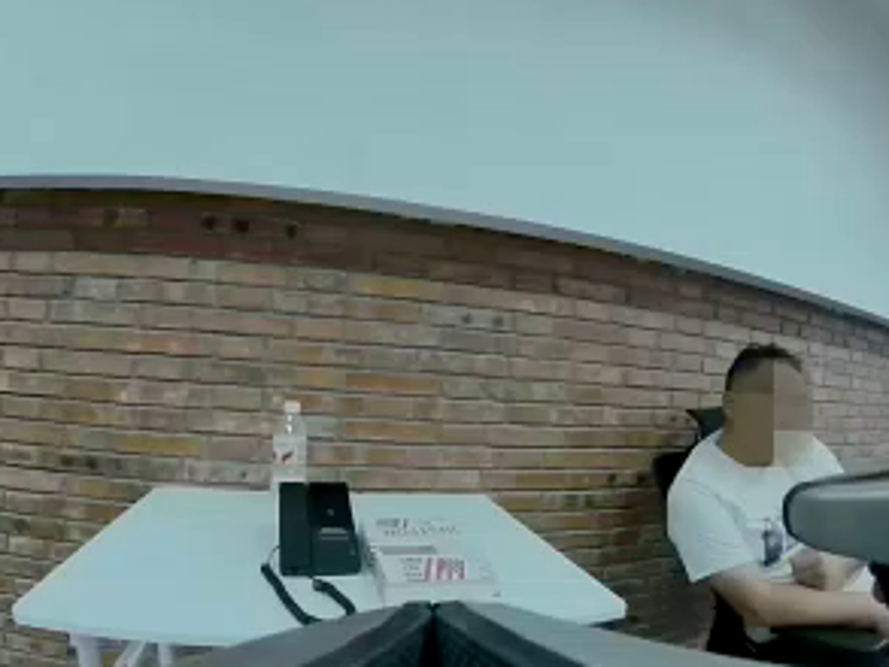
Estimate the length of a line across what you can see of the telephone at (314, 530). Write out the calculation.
Real size ≈ 11.9 cm
Opposite edges: (280, 530), (356, 530)
Apparent size = 356 − 280 = 76 px
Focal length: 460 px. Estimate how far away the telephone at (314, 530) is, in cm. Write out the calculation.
Distance = focal length × real size ÷ apparent size = 460 × 11.9 ÷ 76 = 72.0 cm
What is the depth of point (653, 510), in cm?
132.2
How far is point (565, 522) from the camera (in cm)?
124.8
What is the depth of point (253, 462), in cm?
105.6
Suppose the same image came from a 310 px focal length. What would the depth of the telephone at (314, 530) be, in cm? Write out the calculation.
Distance = focal length × real size ÷ apparent size = 310 × 11.9 ÷ 76 = 48.5 cm
